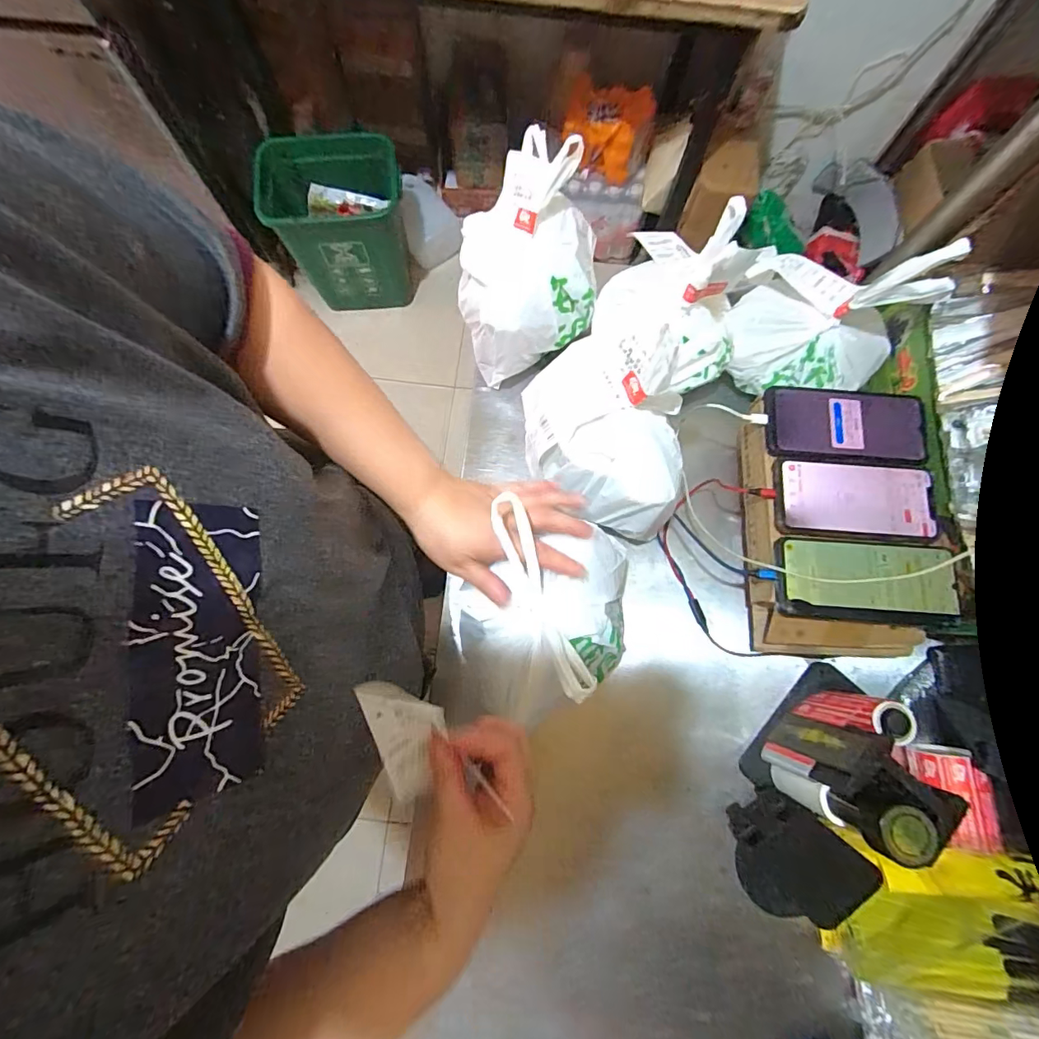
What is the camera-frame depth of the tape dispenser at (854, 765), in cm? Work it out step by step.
Edges: (771, 715), (962, 823)
Physical size across the line of sight: about 20.4 cm
Apparent size = sqrt((962 - 771)^2 + (823 - 715)^2) = 219 px
Focal length: about 480 px
Depth = focal length * physical size / apparent size = 480 * 20.4 / 219 = 44.7 cm
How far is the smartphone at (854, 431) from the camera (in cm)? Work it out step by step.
Edges: (767, 422), (926, 432)
Physical size across the line of sight: about 16.6 cm
Apparent size = sqrt((926 - 767)^2 + (432 - 422)^2) = 159 px
Depth = focal length * physical size / apparent size = 480 * 16.6 / 159 = 50.1 cm
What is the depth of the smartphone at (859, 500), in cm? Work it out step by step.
Edges: (782, 496), (931, 505)
Physical size across the line of sight: about 15.0 cm
Apparent size = sqrt((931 - 782)^2 + (505 - 496)^2) = 149 px
Depth = focal length * physical size / apparent size = 480 * 15.0 / 149 = 48.3 cm
